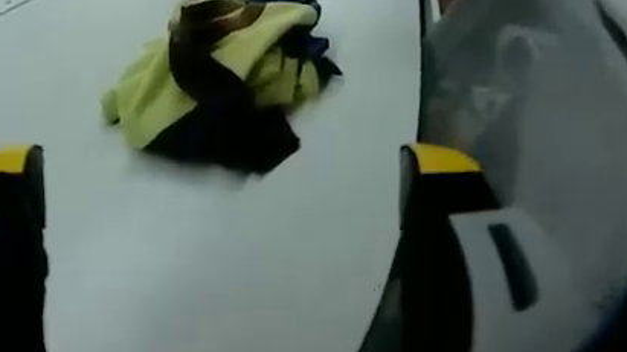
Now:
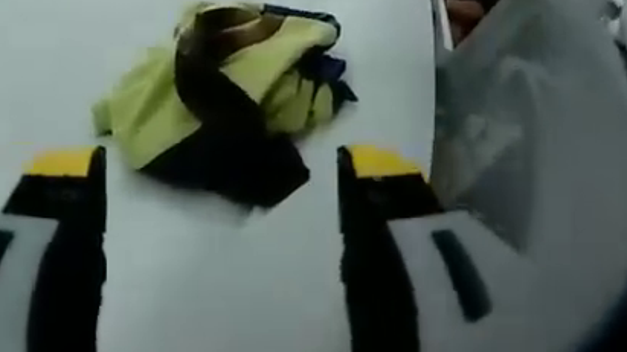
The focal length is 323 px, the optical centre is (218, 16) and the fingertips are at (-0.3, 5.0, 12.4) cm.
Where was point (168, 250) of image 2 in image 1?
[173, 219]
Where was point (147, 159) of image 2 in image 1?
[149, 139]
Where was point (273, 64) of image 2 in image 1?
[256, 45]
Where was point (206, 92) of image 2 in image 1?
[198, 75]
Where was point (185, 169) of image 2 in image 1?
[185, 145]
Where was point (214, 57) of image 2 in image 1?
[205, 43]
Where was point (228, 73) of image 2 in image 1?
[217, 57]
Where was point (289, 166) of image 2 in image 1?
[279, 136]
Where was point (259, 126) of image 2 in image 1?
[248, 102]
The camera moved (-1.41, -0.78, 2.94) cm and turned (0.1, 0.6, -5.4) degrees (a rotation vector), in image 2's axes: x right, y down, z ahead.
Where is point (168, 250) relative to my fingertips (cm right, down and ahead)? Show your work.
Match in image 1: (173, 219)
Lens distortion: too large to triangulate
Depth ≈ 15.3 cm
Right of the camera ≈ -3.0 cm
Down from the camera ≈ 14.0 cm
From the fingertips = (right, down, depth) - fingertips = (-3.0, 14.0, 15.3) - (-0.3, 5.0, 12.4) = (-2.7, 9.0, 2.9) cm
Between the fingers? no
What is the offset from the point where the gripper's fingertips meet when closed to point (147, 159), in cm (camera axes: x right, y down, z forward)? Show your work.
Match in image 1: (149, 139)
Lens distortion: too large to triangulate
Depth ≈ 19.0 cm
Right of the camera ≈ -4.6 cm
Down from the camera ≈ 9.2 cm
From the fingertips = (right, down, depth) - fingertips = (-4.6, 9.2, 19.0) - (-0.3, 5.0, 12.4) = (-4.3, 4.2, 6.6) cm
Between the fingers? no
